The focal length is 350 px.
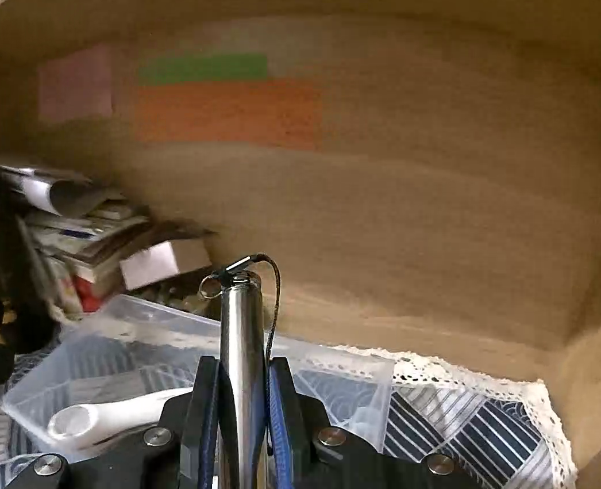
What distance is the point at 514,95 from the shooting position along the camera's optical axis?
0.808ft

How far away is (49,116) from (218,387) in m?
0.467

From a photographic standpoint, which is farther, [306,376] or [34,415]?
[306,376]

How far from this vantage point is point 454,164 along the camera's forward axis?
0.951ft

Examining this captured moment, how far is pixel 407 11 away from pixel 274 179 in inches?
8.09

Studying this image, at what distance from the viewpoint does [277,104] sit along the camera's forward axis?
31.1 centimetres

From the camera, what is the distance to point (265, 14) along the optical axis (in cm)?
27.3

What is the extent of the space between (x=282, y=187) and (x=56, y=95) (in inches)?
12.96

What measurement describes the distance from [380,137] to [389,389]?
20.5 centimetres

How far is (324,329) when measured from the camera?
39.5cm

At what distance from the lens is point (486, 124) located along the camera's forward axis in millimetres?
266

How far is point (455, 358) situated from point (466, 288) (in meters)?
0.087

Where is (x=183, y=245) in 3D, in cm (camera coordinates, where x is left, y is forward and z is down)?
(11.9, 34.7, 0.0)

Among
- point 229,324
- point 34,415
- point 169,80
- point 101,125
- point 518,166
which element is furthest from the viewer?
point 101,125

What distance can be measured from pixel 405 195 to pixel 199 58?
0.235 meters

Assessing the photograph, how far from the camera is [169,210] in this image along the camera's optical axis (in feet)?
1.270

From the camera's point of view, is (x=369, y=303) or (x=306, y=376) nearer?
(x=306, y=376)

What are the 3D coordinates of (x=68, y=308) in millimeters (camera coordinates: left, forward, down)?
(265, 341, 69)

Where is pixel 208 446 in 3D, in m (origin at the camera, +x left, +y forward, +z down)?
(0.020, 0.071, 0.047)

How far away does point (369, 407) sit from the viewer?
0.270 metres

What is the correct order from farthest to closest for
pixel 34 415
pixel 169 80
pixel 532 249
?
pixel 169 80 → pixel 532 249 → pixel 34 415

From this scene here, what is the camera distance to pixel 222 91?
31.7 cm
